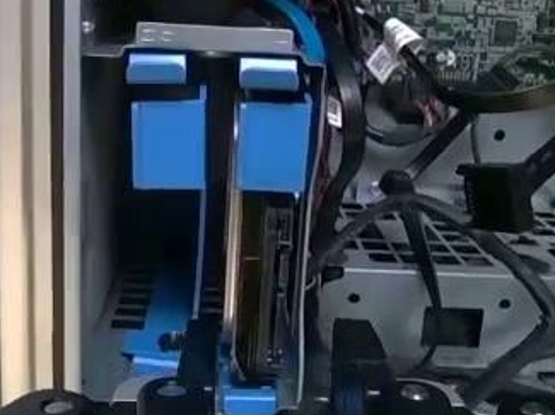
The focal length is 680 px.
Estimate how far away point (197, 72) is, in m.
0.196
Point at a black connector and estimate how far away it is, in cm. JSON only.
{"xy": [497, 187], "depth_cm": 13.8}
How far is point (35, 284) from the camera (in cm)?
37.0
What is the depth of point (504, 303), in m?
0.270
